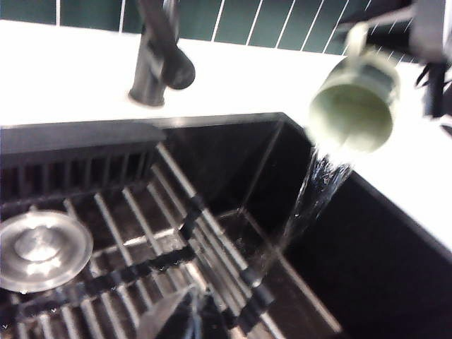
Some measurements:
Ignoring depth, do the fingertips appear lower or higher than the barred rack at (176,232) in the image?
Lower.
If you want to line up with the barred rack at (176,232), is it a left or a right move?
left
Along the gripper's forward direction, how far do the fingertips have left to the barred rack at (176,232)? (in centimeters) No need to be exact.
22
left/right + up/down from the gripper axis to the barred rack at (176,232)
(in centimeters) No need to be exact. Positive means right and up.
-5, -16
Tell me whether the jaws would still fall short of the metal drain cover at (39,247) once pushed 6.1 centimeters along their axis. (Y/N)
Y.
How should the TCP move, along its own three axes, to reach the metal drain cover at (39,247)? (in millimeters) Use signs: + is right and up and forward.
-159, -115, 147
